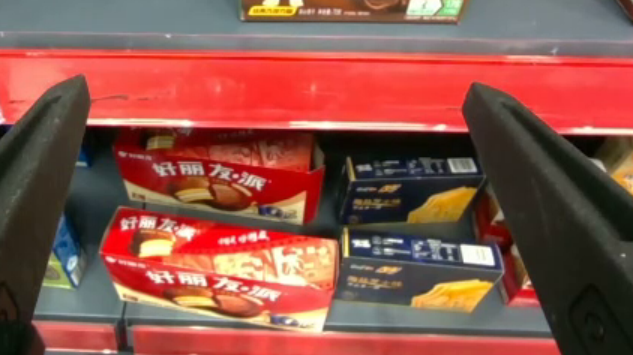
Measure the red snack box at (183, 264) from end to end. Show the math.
Actual span ≈ 23.1 cm
Edges: (100, 251), (333, 288)
Apparent span = sqrt((333 - 100)^2 + (288 - 251)^2) = 236 px
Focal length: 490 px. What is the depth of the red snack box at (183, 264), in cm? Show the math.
Distance = focal length * actual span / apparent span = 490 * 23.1 / 236 = 48.0 cm
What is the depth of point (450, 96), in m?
0.251
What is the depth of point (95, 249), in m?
0.609
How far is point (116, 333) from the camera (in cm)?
54.3
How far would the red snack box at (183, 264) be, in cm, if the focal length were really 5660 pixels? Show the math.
Distance = focal length * actual span / apparent span = 5660 * 23.1 / 236 = 554.0 cm
